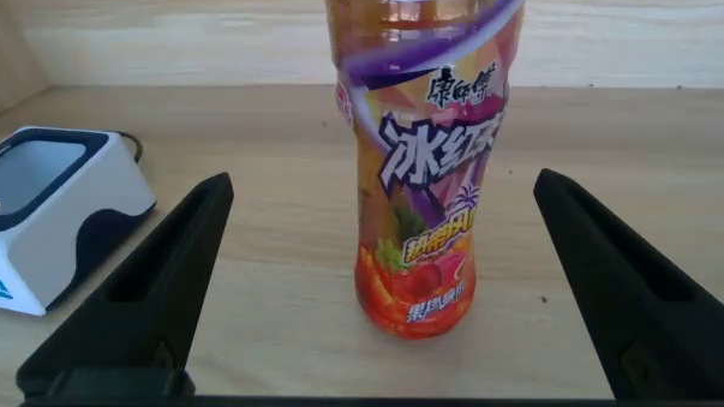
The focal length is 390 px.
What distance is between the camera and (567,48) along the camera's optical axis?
35.8 cm

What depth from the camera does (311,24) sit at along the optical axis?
38.7 cm

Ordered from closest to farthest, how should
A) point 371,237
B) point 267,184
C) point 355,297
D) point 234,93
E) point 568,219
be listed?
point 568,219
point 371,237
point 355,297
point 267,184
point 234,93

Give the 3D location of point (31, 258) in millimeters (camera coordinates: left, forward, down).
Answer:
(174, 203, 29)

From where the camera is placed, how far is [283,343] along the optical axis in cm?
19.1

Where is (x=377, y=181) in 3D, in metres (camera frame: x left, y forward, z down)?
(-0.006, 0.138, -0.008)

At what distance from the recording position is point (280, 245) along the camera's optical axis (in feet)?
0.79

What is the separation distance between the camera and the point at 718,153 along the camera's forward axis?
0.917 feet

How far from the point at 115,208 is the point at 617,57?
42.9cm

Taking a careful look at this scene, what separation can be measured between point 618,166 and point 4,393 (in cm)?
38.3

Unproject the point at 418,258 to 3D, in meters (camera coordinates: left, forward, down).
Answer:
(-0.023, 0.159, 0.023)

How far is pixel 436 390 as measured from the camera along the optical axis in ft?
0.56

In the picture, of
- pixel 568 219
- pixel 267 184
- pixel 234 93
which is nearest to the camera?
pixel 568 219

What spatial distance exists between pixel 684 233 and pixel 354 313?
0.654ft

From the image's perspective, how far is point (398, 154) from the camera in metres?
0.13

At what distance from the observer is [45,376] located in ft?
0.20

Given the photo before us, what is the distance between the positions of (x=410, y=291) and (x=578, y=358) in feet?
0.27

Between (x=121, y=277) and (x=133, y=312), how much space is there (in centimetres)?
1.1

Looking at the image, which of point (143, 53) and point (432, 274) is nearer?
point (432, 274)

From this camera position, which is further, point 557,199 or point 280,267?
point 280,267

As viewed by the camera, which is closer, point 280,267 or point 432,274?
point 432,274

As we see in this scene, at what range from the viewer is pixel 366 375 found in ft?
0.58

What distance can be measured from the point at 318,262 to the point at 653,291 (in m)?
0.17
